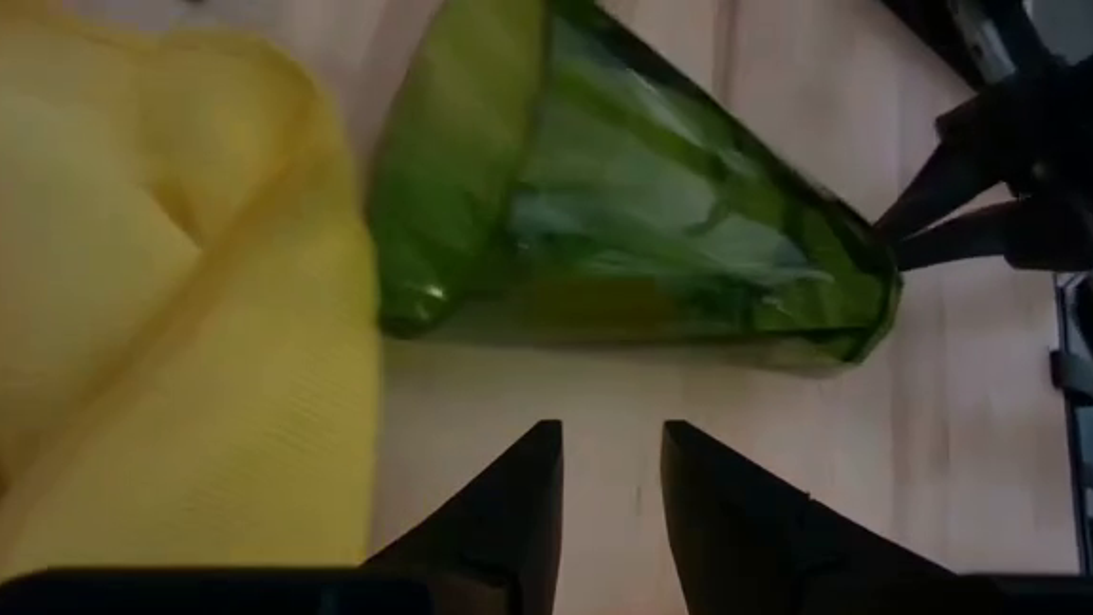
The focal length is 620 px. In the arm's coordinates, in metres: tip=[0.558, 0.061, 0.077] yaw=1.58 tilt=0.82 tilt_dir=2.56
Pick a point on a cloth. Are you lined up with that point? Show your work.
Cloth: pixel (128, 323)
Where the gripper would land if it went straight down: (461, 487)
Error right in the picture ≈ -0.080 m
Error up in the picture ≈ 0.022 m
Picture right, in the arm's axes = (cos(yaw), sin(yaw)) = (cos(1.58), sin(1.58)) = (-0.009, 1.000)
Picture up, in the arm's axes = (-sin(yaw), cos(yaw)) = (-1.000, -0.009)
Move = error right × picture right + error up × picture up = -0.080 × (-0.009, 1.000) + 0.022 × (-1.000, -0.009) = (-0.021, -0.080) m
New position = tip + move = (0.558, 0.061) + (-0.021, -0.080) = (0.537, -0.019) m
Length of the move = √((-0.021)² + (-0.080)²) = 0.083 m
Lined up (within 0.02 m)? 0.083 ≥ 0.02, so no
